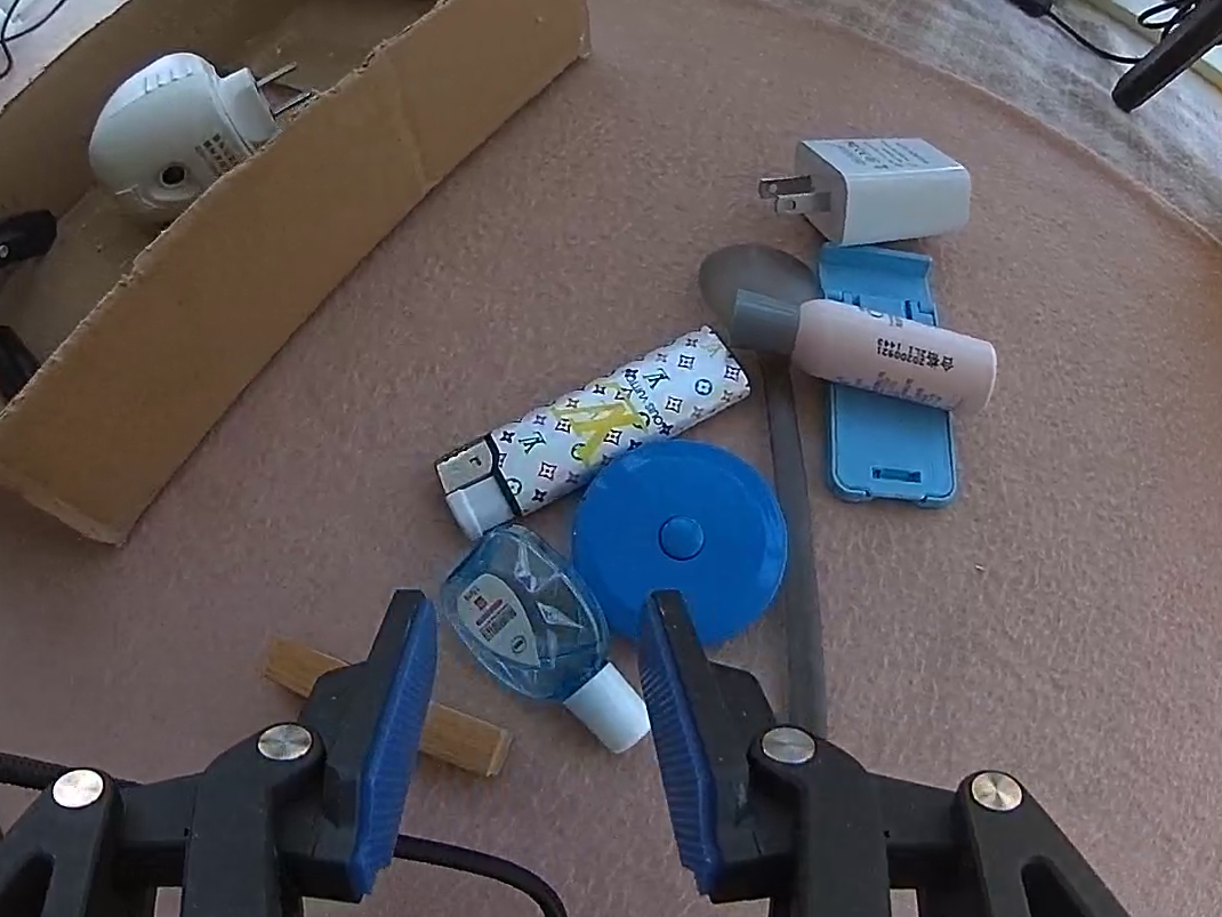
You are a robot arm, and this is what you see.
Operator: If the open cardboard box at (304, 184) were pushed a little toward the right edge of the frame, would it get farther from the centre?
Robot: no
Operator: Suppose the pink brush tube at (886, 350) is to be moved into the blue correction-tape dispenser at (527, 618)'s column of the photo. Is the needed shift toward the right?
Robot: no
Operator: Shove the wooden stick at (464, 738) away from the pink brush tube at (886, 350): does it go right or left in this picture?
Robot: left
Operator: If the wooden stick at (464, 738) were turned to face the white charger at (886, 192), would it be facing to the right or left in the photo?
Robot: right
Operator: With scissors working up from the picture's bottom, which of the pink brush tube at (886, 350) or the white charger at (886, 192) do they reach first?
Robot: the pink brush tube
